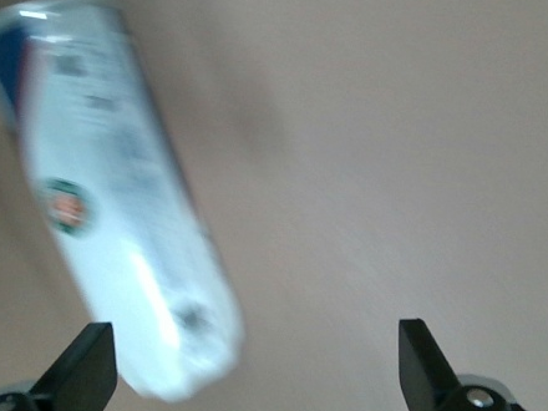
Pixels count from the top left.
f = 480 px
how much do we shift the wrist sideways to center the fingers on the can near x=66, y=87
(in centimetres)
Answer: Left 9.4 cm.
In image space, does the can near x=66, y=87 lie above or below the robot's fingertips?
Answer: Above.
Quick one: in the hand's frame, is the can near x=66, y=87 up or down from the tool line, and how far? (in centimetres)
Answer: Up 8.3 cm.
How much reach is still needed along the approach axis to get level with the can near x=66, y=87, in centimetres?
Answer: 7.5 cm.
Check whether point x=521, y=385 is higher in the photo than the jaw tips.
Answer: No.
